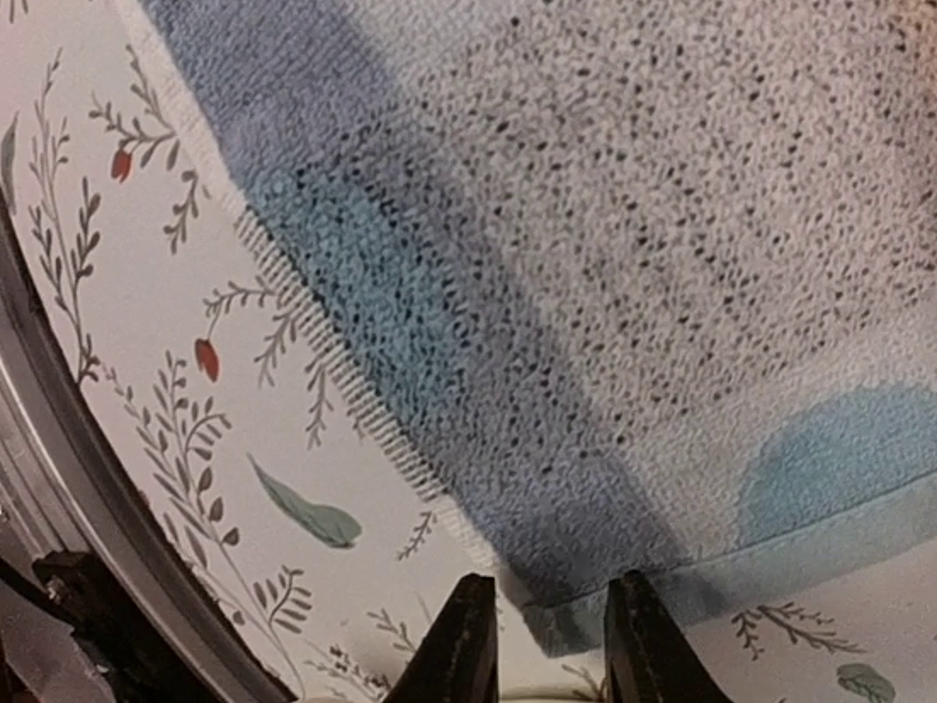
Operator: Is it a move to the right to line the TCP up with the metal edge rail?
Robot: No.
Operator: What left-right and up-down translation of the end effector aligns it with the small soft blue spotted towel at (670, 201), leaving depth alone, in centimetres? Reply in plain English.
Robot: Needs 1.5 centimetres right and 6.7 centimetres up to point at the small soft blue spotted towel.
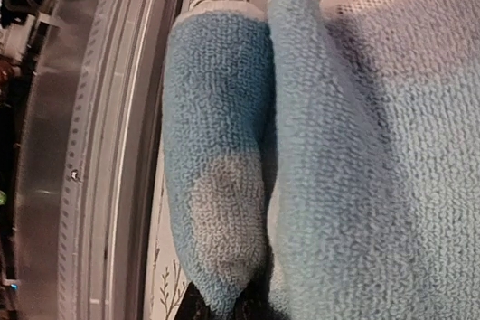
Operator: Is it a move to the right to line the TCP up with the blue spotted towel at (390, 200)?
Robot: Yes.
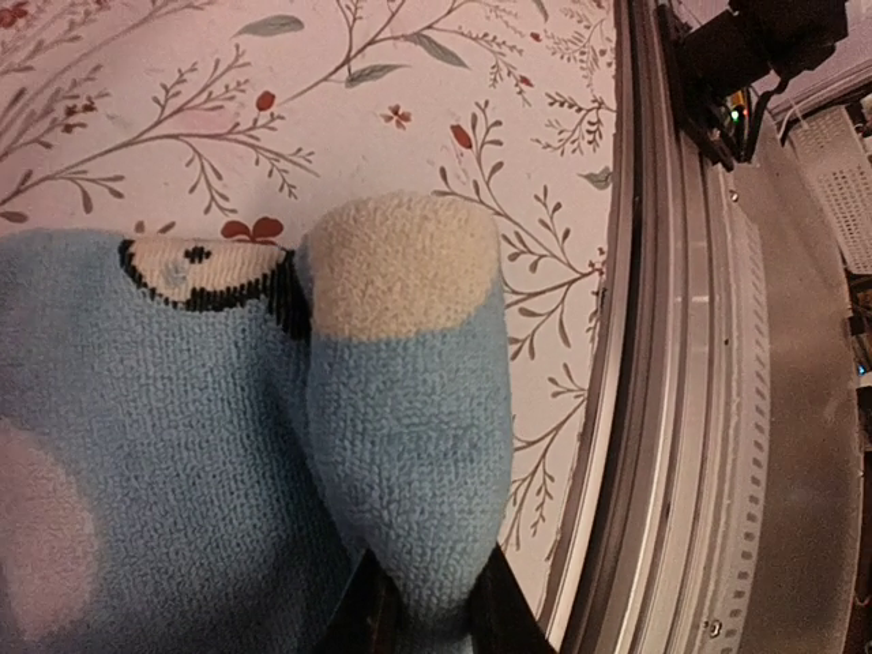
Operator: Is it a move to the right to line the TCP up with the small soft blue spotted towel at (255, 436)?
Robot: No.
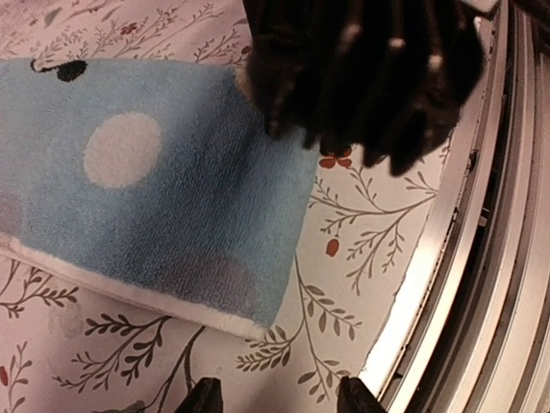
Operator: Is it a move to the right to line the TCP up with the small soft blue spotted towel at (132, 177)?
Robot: No.
